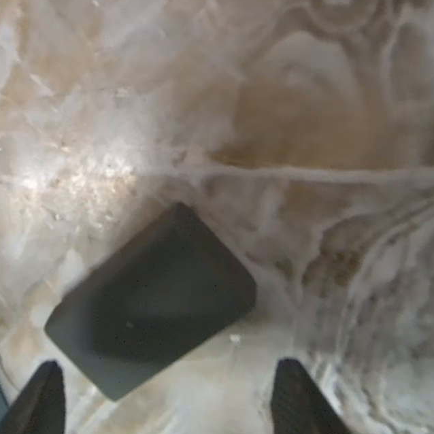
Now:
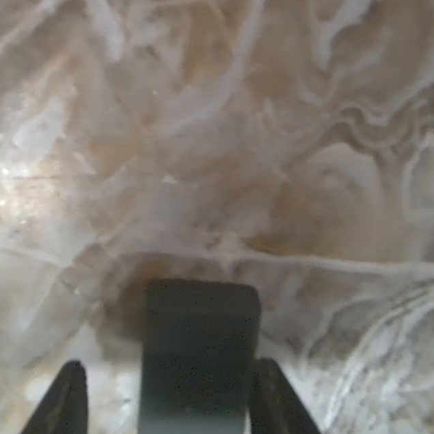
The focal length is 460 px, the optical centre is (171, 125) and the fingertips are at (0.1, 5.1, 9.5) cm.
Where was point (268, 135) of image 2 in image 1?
[216, 33]
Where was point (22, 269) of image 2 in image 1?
[7, 196]
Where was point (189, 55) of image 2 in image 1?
out of view
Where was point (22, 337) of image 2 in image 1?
[18, 263]
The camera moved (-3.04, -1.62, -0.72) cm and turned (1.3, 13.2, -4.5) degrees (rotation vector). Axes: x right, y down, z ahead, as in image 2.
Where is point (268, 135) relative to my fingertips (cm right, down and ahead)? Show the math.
In image 1: (216, 33)
Lens distortion: small
Corrected for the turn = (216, 33) rotated by (-1.3, -13.2, 4.5) degrees = (116, 43)
Disparity in x = 116 - 268 = -152 px
Pixels from centre = 116 - 171 = -55 px
Depth = (focal length · move right - pixels from centre · move ahead) / disparity = (460 · (-3.04) - (-55) · (-0.72)) / (-152) = (-1398.4 - 39.6) / (-152) = -1438 / (-152) = 9.5 cm
Right of the camera = (x - centre x) · depth / focal length = (268 - 171) · 9.5 / 460 = 2.0 cm
Down from the camera = (y - centre y) · depth / focal length = (135 - 125) · 9.5 / 460 = 0.2 cm
Offset = (right, down, depth) - fingertips = (2.0, 0.2, 9.5) - (0.1, 5.1, 9.5) = (1.9, -4.9, 0.0) cm
Between the fingers? no
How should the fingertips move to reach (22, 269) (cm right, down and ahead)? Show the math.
In image 1: (7, 196)
Lens distortion: small
Corrected for the turn = (7, 196) rotated by (-1.3, -13.2, 4.5) degrees = (-133, 197)
Disparity in x = -133 - 22 = -155 px
Pixels from centre = -133 - 171 = -304 px
Depth = (focal length · move right - pixels from centre · move ahead) / disparity = (460 · (-3.04) - (-304) · (-0.72)) / (-155) = (-1398.4 - 218.88) / (-155) = -1617.28 / (-155) = 10.4 cm
Right of the camera ≈ -3.4 cm
Down from the camera ≈ 3.1 cm
Offset = (right, down, depth) - fingertips = (-3.4, 3.1, 10.4) - (0.1, 5.1, 9.5) = (-3.5, -2.0, 0.9) cm
Between the fingers? no
